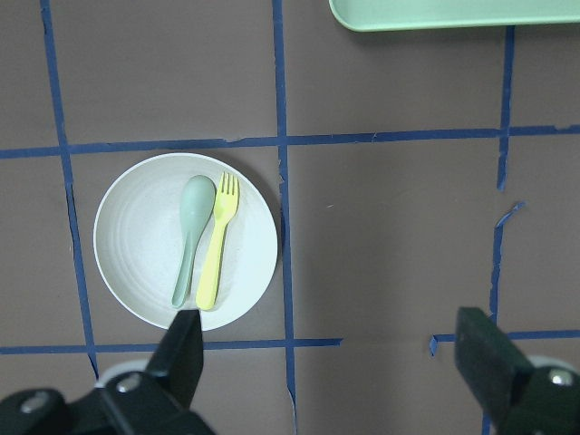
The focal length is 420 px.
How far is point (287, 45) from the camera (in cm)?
43.8
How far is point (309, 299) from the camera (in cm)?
49.3
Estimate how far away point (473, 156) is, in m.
0.457
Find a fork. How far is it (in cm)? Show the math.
Location: (228, 189)
Edges: (205, 309), (232, 175)
Size in the image = sqrt((232 - 205)^2 + (309 - 175)^2) = 137 px
Actual size ≈ 15.4 cm
Distance from the camera = focal length * actual size / size in the image = 420 * 15.4 / 137 = 47.2 cm
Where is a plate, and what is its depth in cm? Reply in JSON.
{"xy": [138, 244], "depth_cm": 48.1}
